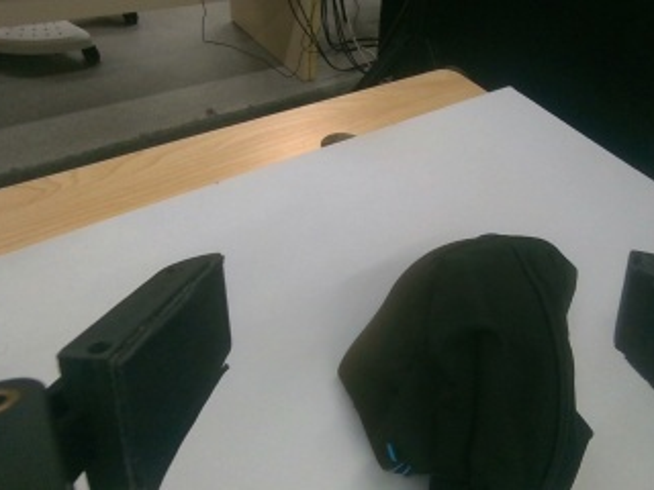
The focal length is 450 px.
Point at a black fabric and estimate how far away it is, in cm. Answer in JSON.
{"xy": [456, 368], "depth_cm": 20.5}
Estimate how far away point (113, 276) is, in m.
0.300
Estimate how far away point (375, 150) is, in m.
0.438
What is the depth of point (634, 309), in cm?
8.7
